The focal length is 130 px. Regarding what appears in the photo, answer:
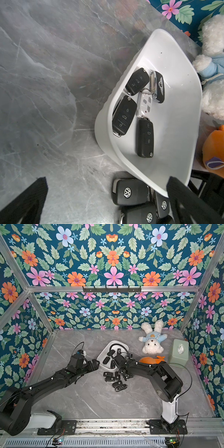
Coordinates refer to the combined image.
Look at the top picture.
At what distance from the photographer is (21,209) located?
0.07 meters

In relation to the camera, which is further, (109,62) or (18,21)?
(109,62)

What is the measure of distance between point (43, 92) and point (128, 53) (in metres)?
0.19

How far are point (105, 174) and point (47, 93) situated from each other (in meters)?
0.14

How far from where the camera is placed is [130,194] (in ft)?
0.61

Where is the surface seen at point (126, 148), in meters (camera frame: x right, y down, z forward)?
(0.024, 0.059, 0.214)

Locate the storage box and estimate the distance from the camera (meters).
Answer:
(178, 96), 0.293 meters

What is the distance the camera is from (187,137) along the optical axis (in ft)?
0.74

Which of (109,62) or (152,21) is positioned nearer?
(109,62)

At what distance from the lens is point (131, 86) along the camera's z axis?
0.742 feet

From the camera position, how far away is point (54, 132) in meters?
0.16

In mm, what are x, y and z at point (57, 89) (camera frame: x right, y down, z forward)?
(-78, -30, 177)

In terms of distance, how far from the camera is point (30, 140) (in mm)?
148

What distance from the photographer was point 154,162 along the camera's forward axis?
0.23 m

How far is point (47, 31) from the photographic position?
0.19 meters

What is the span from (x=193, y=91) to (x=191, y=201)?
0.844ft

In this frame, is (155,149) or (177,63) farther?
(177,63)

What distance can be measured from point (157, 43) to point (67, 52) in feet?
0.56
